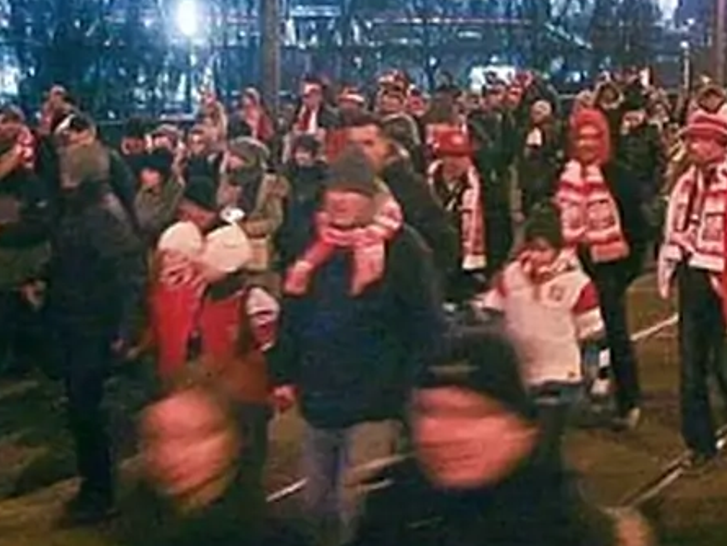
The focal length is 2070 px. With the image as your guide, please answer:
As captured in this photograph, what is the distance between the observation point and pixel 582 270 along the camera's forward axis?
10.2 m

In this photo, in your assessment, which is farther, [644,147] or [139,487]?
[644,147]

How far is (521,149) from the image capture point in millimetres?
18347

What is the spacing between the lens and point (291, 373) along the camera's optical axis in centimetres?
710

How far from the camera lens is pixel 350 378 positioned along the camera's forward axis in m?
6.92

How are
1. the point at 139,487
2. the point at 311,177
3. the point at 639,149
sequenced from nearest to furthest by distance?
the point at 139,487 → the point at 311,177 → the point at 639,149

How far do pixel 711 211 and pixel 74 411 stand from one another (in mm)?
3108

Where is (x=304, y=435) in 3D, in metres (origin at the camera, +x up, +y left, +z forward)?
(-0.55, 0.20, 7.07)

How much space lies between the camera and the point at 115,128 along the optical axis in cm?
3088

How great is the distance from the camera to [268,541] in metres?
4.48

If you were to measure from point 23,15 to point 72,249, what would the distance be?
133 feet

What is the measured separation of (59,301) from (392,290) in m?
2.34

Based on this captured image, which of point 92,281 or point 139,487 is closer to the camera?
point 139,487

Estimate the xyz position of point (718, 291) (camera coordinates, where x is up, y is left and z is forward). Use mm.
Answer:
(-88, -1665, 9754)

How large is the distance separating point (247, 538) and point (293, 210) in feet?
21.1

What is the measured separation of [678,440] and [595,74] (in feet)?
141

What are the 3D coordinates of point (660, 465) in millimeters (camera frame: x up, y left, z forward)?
(-955, -1481, 10382)

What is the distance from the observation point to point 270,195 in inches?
484

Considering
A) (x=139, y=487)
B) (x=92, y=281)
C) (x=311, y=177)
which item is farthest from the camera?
(x=311, y=177)

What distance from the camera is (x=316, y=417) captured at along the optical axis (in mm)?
6950

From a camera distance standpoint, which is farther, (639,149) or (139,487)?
(639,149)

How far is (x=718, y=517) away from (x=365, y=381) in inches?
114

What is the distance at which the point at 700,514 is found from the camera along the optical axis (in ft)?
30.6
